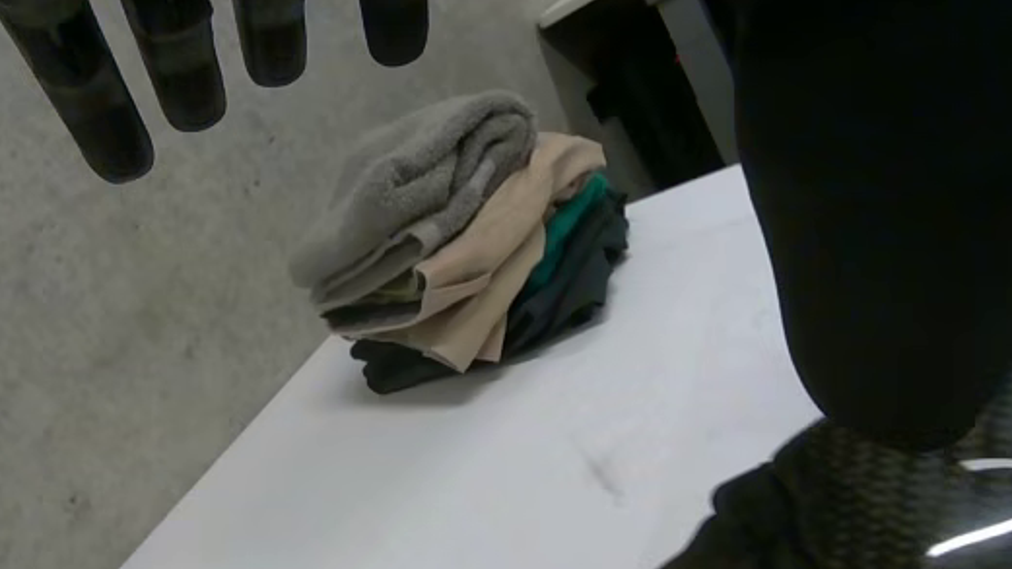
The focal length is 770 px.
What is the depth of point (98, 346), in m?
0.759
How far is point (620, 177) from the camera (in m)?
1.874
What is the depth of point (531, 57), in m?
1.637
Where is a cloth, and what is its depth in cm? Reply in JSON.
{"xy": [422, 173], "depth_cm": 56.2}
